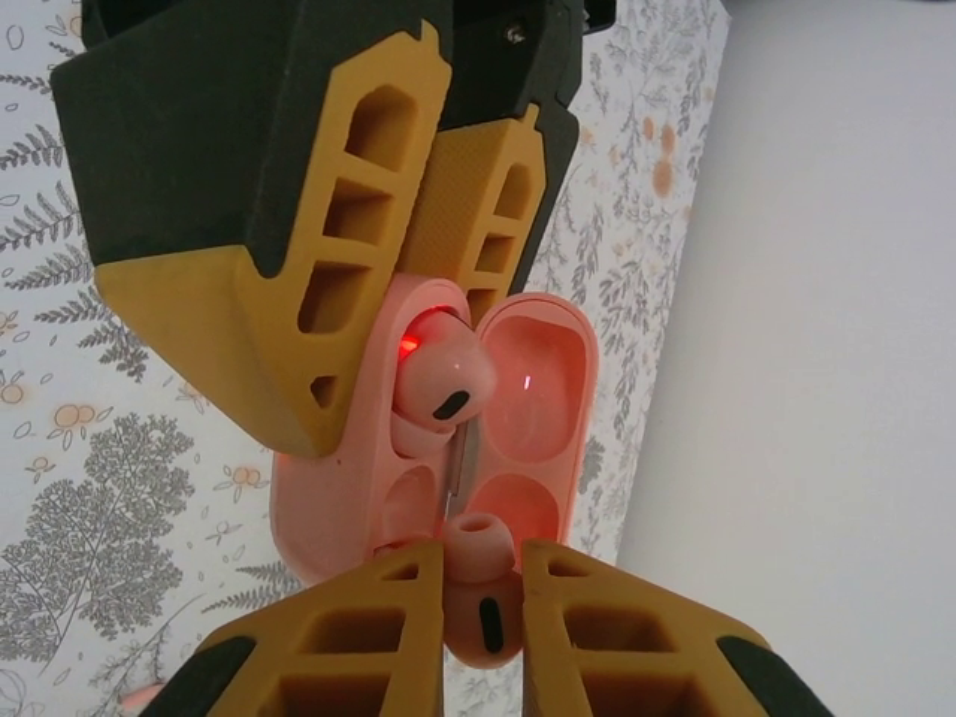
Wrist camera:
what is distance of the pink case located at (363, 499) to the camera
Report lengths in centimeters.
9.1cm.
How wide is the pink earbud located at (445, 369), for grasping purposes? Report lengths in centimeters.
1.5cm.
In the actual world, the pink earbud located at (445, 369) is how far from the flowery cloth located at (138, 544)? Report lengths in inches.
12.0in.
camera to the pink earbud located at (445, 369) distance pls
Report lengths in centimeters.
8.8cm.
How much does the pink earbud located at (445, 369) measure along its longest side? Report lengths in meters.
0.022m.
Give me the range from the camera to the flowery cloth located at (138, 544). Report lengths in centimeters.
31.4cm.
